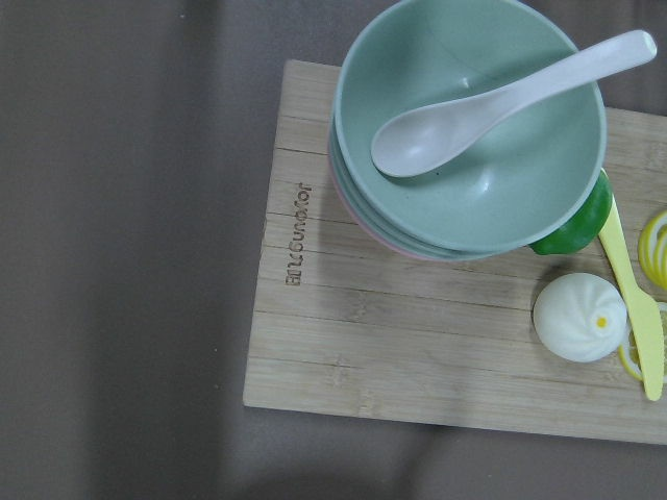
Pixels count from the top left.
Tell me if the wooden board at 417,344 is nearer to the camera than 200 mm. (Y/N)
Answer:
N
what is distance of the surface at 207,314 to the camera
[mm]
Answer:
roughly 331 mm
Less than 730 mm between the lens and the surface at 186,400? (Y/N)
Answer:
Y
Guess how far the surface at 305,348 is from the lens. [mm]
Answer:
roughly 328 mm
What distance is the surface at 495,310 from the camera at in mm?
Answer:
roughly 341 mm
Which has the larger depth value, the surface at 464,23 or the surface at 165,59?
Answer:
the surface at 165,59
